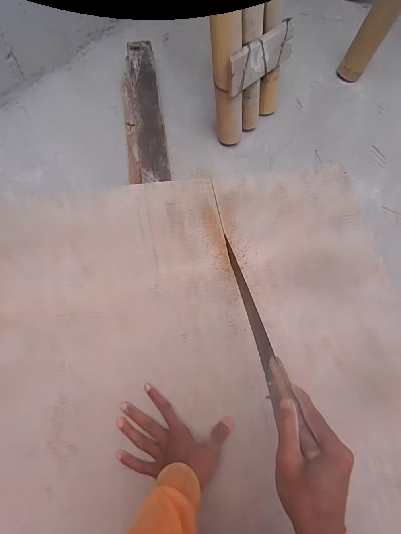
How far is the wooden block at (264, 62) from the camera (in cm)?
66.6
